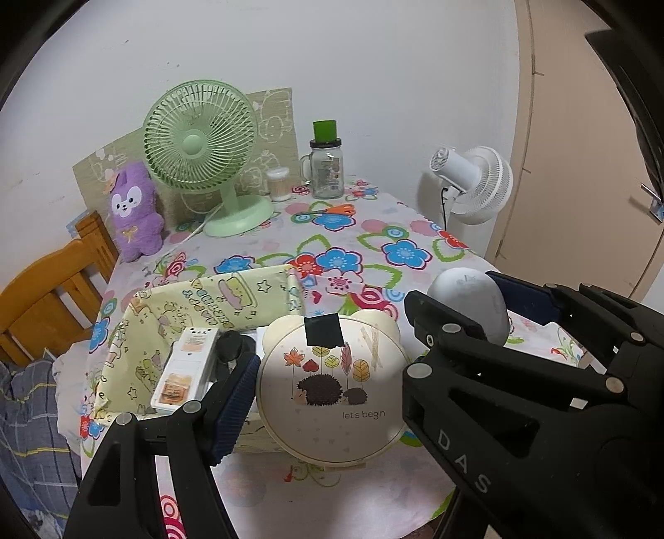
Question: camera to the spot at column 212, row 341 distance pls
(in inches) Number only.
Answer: 9.7

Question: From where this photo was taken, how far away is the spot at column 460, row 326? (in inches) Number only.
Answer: 3.4

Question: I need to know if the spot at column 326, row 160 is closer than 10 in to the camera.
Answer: no

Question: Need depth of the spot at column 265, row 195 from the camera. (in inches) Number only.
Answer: 24.6

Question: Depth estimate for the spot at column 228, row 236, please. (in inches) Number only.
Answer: 19.0

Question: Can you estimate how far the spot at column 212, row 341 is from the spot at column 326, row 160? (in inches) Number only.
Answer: 17.6

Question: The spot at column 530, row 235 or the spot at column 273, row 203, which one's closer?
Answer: spot at column 273, row 203

